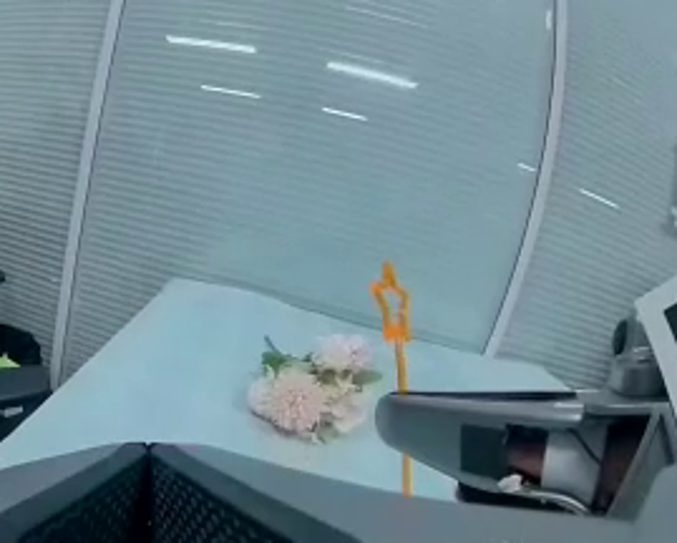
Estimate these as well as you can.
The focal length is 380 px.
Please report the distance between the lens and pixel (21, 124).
about 71.2 cm
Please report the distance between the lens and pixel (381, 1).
about 85.0 cm
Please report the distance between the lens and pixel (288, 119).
about 85.9 cm
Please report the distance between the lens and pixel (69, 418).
about 27.8 cm
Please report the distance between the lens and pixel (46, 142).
about 73.8 cm
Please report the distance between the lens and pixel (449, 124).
about 93.3 cm
